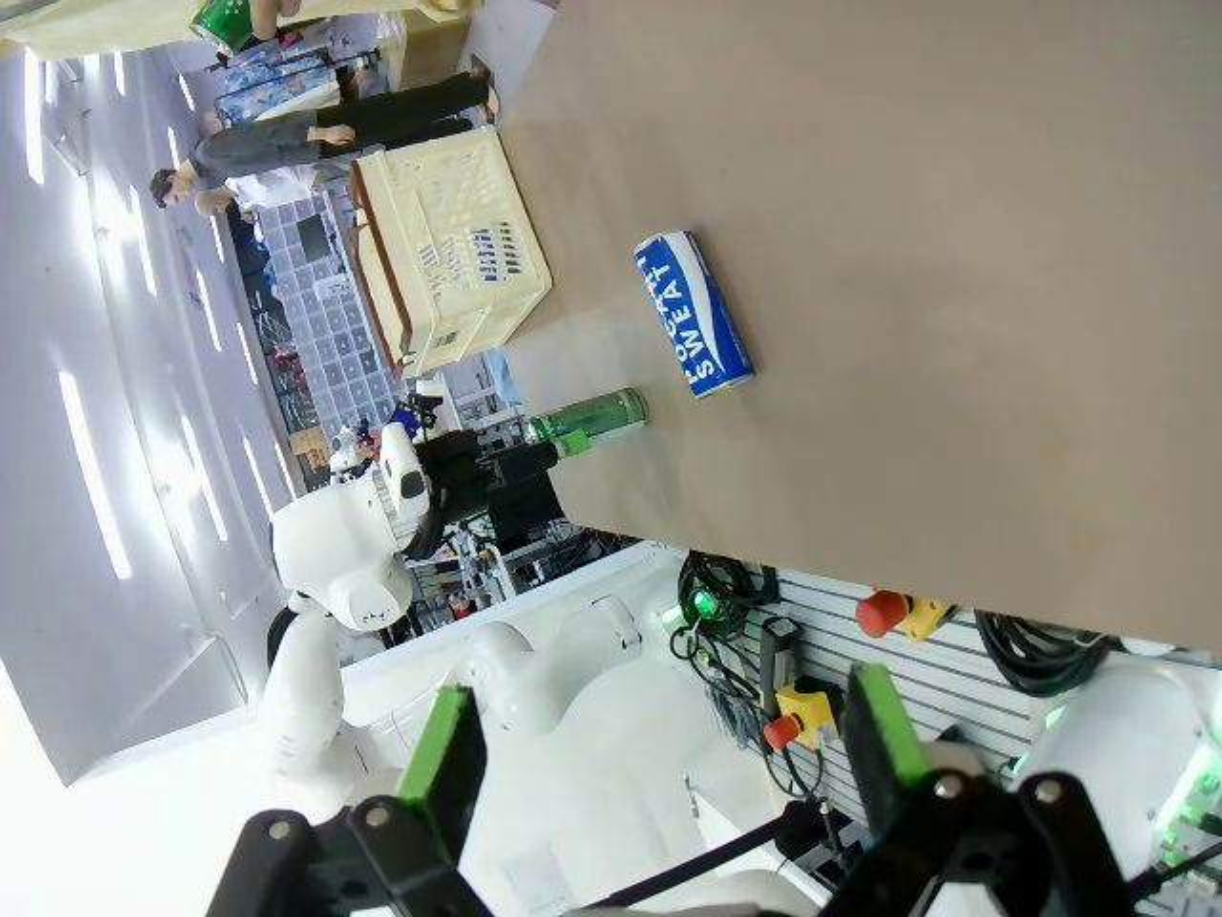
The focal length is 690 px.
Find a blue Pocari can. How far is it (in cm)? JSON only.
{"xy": [673, 266], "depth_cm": 51.1}
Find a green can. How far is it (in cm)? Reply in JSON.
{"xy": [600, 419], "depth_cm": 72.6}
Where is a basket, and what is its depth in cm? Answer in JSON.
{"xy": [451, 268], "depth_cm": 79.4}
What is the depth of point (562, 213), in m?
0.74
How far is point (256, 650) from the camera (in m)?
3.23
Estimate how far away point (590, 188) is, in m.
0.66
